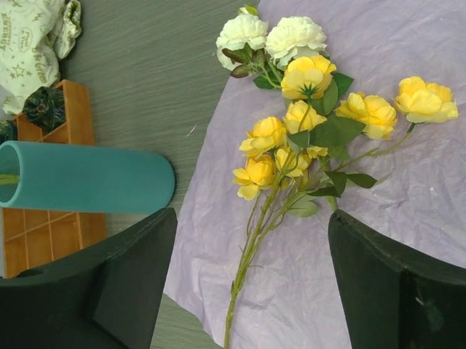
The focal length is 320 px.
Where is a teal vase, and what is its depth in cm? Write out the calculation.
Position in the image: (79, 178)
Edge pixels: (80, 211), (84, 146)
Size in the image = sqrt((84 - 80)^2 + (211 - 146)^2) = 65 px
True size ≈ 8.1 cm
Distance = focal length * true size / size in the image = 320 * 8.1 / 65 = 39.9 cm
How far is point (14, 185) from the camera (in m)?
0.35
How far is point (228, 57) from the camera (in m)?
0.41
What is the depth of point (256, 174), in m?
0.39
